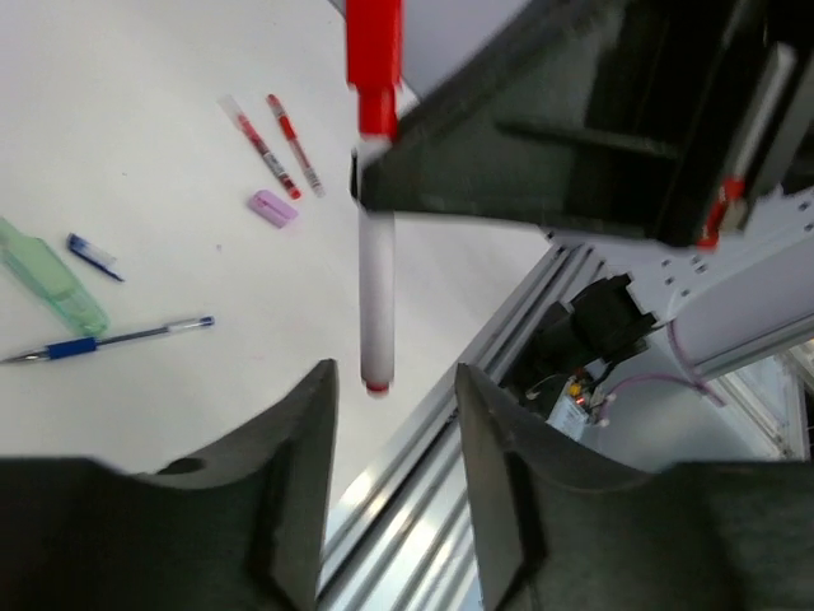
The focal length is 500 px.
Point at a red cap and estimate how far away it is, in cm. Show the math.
Pixel: (374, 51)
Edge pixels: (347, 70), (401, 70)
Apparent size = 401 - 347 = 54 px
True size ~ 1.1 cm
Depth = focal length * true size / apparent size = 500 * 1.1 / 54 = 10.2 cm
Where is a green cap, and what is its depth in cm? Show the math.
Pixel: (51, 283)
Edge pixels: (35, 293), (64, 264)
Apparent size = sqrt((64 - 35)**2 + (293 - 264)**2) = 41 px
True size ~ 2.7 cm
Depth = focal length * true size / apparent size = 500 * 2.7 / 41 = 32.9 cm
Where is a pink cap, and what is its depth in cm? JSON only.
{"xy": [272, 208], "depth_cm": 48.2}
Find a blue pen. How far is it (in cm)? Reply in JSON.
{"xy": [121, 337], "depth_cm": 35.5}
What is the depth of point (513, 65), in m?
0.11
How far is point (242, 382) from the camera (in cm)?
39.3
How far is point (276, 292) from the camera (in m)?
0.45
